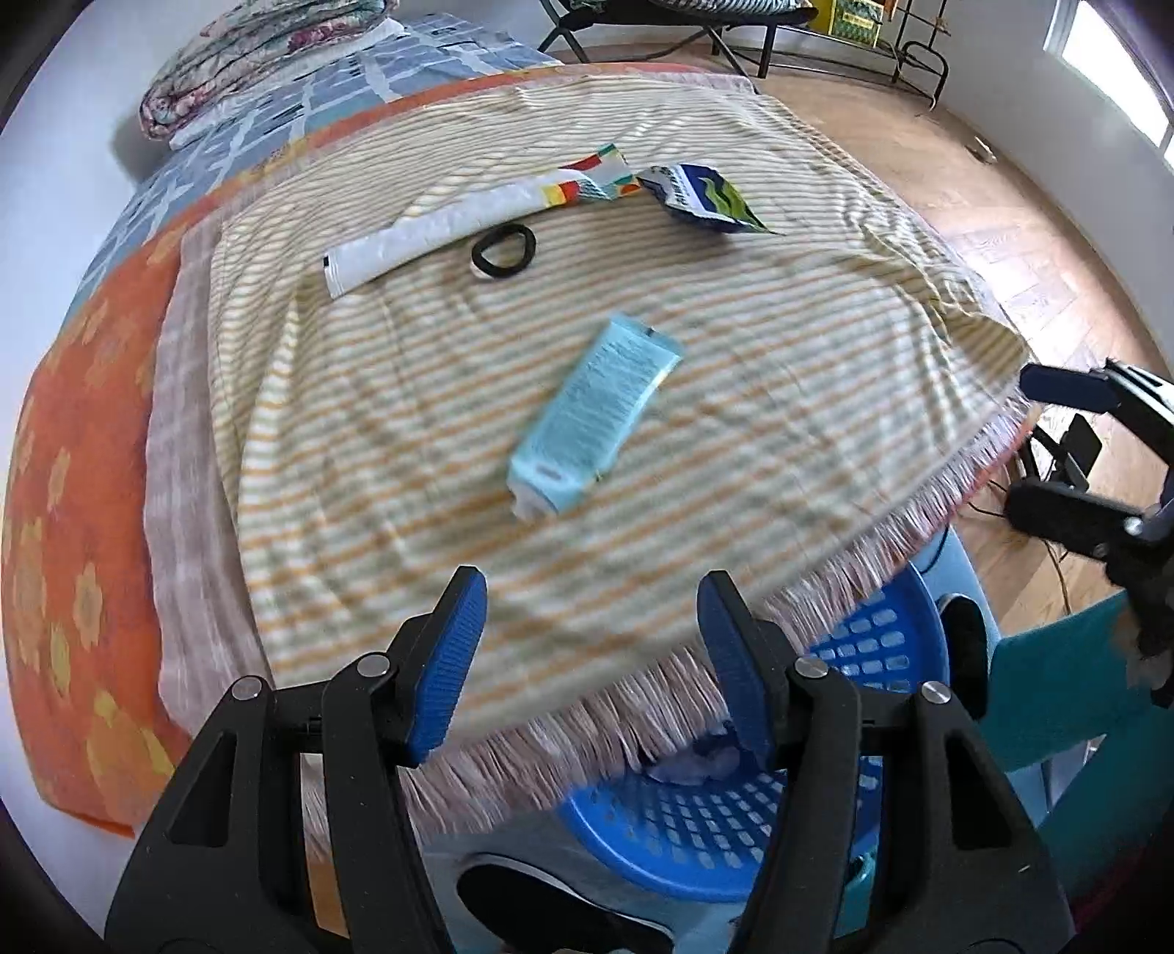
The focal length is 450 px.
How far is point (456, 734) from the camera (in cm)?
14.5
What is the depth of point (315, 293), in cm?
22.3
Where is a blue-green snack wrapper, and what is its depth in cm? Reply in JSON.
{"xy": [705, 199], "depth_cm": 24.1}
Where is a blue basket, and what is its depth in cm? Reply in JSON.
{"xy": [742, 823], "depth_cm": 24.8}
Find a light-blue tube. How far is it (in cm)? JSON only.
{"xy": [595, 419], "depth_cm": 18.5}
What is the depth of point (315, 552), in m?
0.167
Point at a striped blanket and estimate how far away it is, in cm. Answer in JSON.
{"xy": [734, 353], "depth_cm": 21.1}
